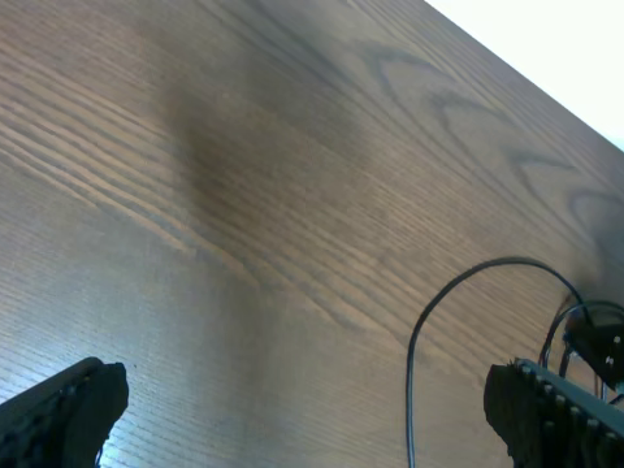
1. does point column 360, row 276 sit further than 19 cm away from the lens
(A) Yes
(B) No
A
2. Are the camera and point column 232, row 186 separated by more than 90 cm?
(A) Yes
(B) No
B
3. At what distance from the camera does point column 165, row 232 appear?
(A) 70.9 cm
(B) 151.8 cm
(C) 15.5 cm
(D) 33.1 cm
D
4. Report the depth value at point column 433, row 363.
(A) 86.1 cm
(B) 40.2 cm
B
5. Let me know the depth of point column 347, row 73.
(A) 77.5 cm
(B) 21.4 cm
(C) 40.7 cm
C
